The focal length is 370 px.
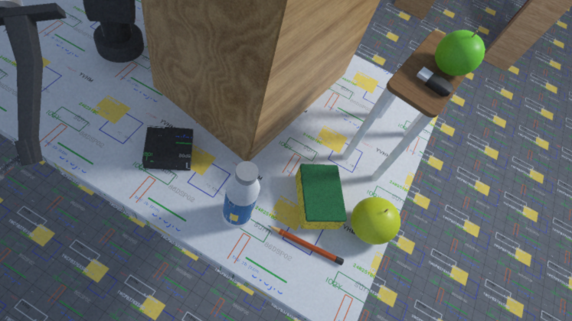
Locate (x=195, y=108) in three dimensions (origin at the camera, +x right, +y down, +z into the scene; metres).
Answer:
(-0.161, -0.093, 0.653)

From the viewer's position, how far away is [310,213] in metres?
0.59

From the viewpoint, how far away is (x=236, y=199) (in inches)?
19.91

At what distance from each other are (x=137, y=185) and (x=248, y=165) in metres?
0.23

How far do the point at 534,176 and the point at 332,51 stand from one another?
1723 millimetres

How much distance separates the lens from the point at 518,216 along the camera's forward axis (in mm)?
1750

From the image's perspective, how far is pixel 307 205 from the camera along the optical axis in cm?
59.6

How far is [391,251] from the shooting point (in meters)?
1.52

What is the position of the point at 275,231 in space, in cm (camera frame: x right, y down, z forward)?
(-1.8, 11.6, 59.9)

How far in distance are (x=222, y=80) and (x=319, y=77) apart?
8.24 inches

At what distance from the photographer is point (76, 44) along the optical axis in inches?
28.34

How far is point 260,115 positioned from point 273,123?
8.4cm

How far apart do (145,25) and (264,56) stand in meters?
0.25

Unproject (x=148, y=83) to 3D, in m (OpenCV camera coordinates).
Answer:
(-0.265, -0.149, 0.707)

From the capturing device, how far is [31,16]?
0.26 m

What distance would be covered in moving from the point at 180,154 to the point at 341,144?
308 millimetres

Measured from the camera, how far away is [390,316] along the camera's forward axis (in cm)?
138.5

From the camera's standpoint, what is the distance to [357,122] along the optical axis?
0.77 metres
